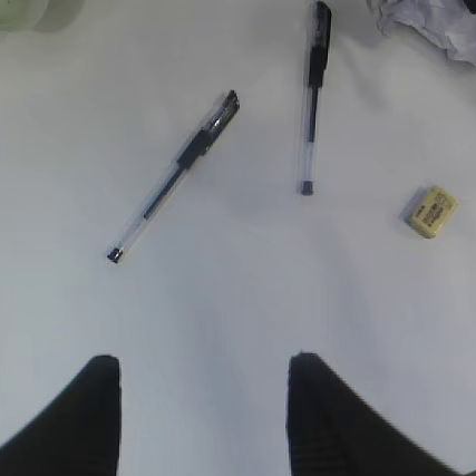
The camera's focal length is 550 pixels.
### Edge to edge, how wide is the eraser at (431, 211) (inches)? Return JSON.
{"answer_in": 0.9}

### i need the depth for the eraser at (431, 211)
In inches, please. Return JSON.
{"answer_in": 15.6}

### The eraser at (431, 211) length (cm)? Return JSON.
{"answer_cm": 3.6}

